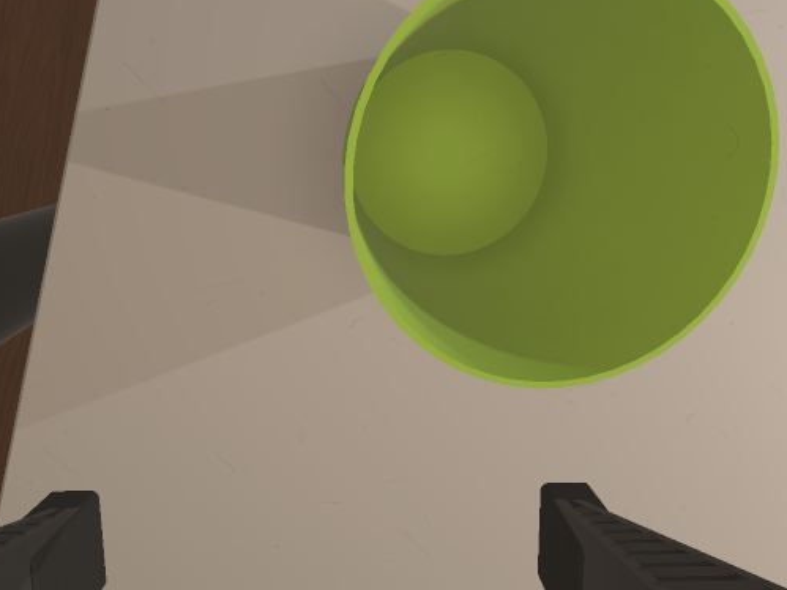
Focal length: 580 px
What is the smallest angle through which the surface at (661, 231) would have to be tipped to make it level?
90 deg

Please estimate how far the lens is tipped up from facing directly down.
17 deg

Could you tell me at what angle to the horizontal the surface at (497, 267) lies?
88 deg

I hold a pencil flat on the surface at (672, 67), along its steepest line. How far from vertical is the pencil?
0 deg

